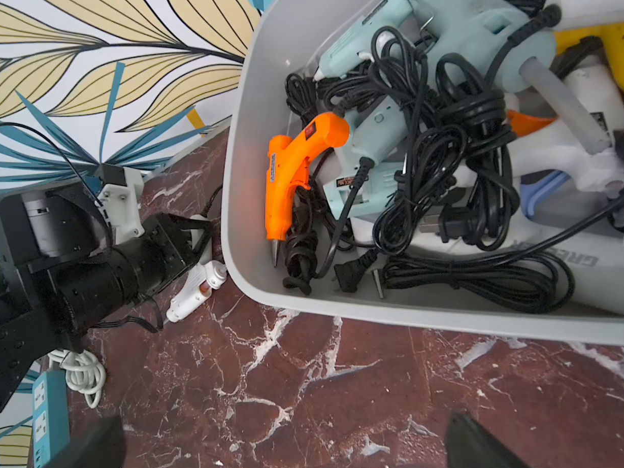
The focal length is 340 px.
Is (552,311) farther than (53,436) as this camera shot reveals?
No

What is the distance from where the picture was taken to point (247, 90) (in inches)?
14.36

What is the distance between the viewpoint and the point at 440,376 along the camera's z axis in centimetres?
28.6

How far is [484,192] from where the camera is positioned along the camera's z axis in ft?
0.750

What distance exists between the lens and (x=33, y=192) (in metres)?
0.243

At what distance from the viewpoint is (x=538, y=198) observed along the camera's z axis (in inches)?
10.31

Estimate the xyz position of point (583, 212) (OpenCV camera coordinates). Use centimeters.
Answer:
(19.2, -1.4, 26.4)

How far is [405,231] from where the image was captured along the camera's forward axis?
0.254m

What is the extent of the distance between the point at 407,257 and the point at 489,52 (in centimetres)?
14.6

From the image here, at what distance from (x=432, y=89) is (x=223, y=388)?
352 millimetres

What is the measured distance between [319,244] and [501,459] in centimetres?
28.8

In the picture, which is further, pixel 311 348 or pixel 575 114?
pixel 311 348

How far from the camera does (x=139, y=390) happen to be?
0.459 m

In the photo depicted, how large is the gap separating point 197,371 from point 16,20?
434 millimetres

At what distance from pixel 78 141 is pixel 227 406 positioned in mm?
454

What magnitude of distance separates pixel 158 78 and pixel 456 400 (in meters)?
0.490

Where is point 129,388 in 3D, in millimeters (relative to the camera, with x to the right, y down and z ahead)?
(-265, 208, 469)

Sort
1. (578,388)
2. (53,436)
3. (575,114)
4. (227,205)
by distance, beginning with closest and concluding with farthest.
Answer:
(575,114) → (578,388) → (227,205) → (53,436)

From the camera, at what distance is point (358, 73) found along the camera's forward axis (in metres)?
0.353

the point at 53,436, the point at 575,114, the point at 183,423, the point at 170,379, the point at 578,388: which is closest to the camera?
the point at 575,114

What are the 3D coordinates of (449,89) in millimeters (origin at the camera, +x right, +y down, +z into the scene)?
(94, -94, 251)

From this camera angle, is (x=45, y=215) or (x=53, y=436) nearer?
(x=45, y=215)

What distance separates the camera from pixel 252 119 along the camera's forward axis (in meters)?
0.368
